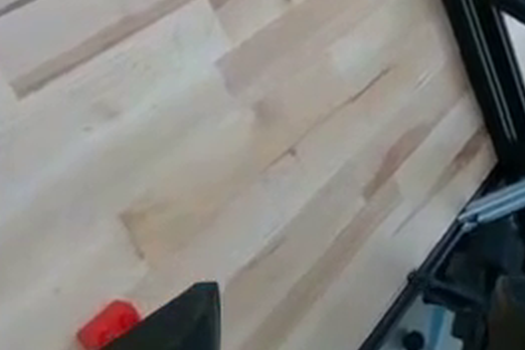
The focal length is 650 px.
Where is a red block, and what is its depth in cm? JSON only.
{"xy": [114, 315], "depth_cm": 38.5}
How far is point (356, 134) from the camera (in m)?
0.56
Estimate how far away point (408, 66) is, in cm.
61.4
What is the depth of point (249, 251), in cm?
47.2
